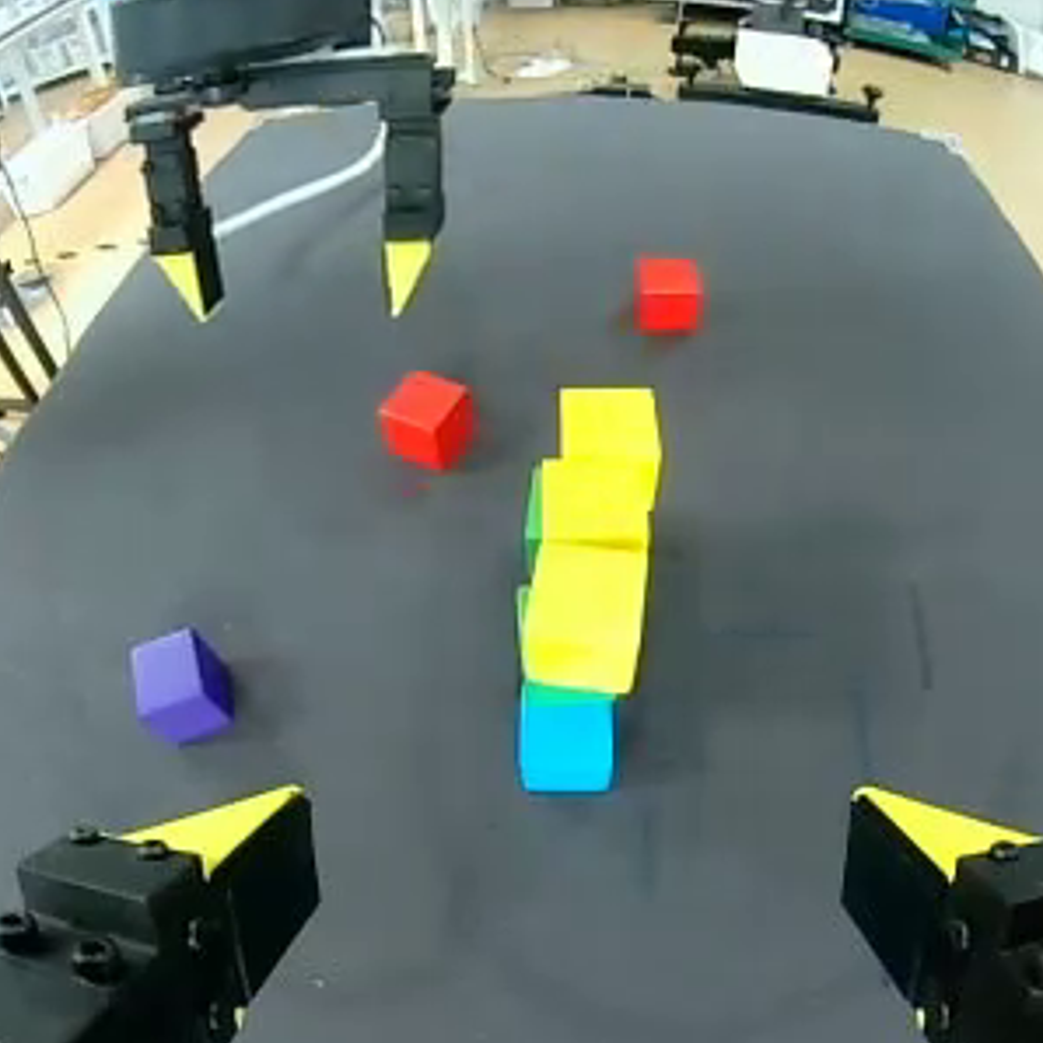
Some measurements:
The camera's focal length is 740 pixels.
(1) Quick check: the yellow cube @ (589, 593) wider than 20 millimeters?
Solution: yes
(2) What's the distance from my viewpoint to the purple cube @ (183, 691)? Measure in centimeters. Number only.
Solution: 23.3
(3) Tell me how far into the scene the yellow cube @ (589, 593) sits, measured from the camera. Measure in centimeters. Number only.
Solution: 19.7
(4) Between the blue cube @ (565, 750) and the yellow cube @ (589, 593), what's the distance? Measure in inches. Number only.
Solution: 2.6
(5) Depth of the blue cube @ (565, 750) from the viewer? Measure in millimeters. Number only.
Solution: 232
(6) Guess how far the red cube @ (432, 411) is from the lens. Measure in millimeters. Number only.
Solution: 316
